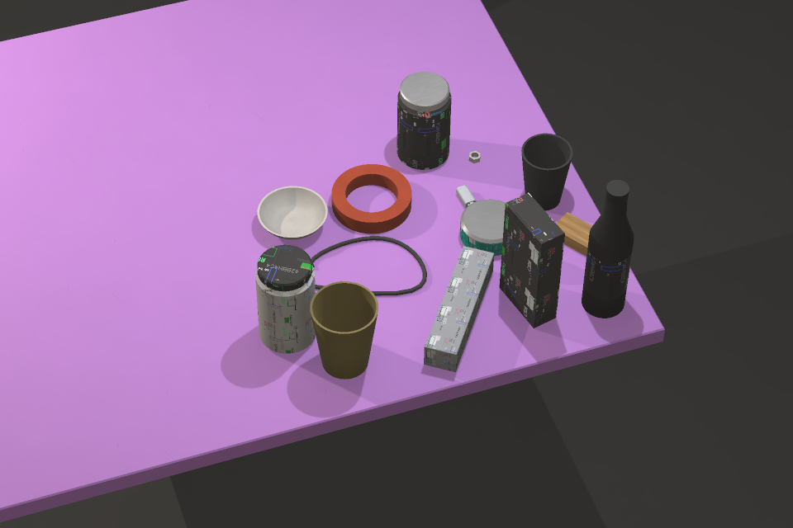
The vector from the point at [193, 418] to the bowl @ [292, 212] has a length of 0.39 m.
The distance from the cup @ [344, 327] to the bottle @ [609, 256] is 0.37 m.
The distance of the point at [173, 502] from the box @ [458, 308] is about 0.99 m.
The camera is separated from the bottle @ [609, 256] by 2.73 m.
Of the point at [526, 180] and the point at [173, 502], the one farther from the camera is the point at [173, 502].
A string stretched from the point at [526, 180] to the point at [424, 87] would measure 0.20 m.
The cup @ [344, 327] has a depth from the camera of 2.77 m.
